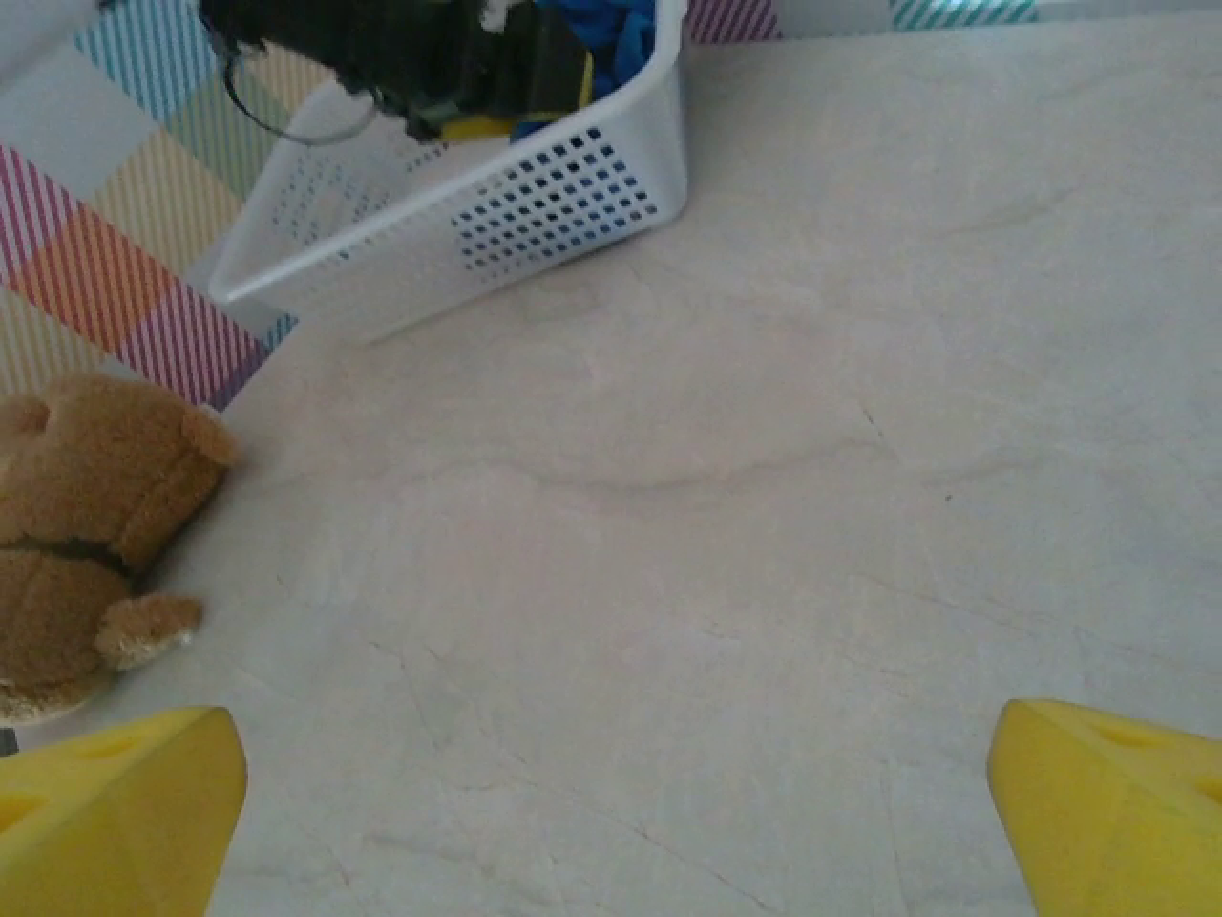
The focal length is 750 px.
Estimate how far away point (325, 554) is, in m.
0.464
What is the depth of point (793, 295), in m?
0.384
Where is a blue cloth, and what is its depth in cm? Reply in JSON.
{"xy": [613, 29], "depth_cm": 45.5}
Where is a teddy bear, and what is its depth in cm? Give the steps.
Pixel: (111, 463)
Endpoints: (118, 379), (118, 671)
Span in the image = 671 - 379 = 292 px
Actual span ≈ 20.0 cm
Depth = focal length · actual span / span in the image = 750 · 20.0 / 292 = 51.4 cm
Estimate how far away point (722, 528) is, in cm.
33.2
